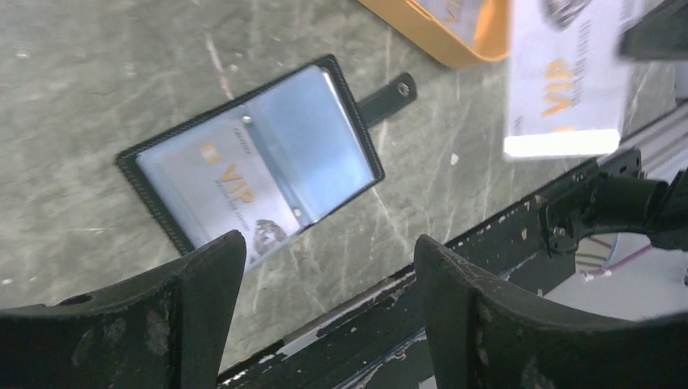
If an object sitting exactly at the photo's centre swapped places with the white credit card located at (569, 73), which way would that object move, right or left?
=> Right
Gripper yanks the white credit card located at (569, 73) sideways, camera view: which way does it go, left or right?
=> Left
